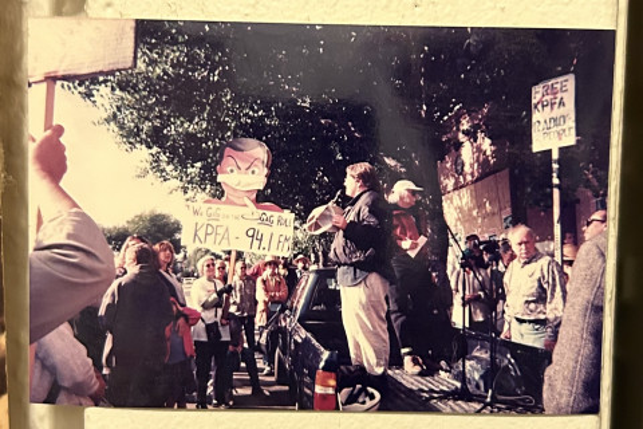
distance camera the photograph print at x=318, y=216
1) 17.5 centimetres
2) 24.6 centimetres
2
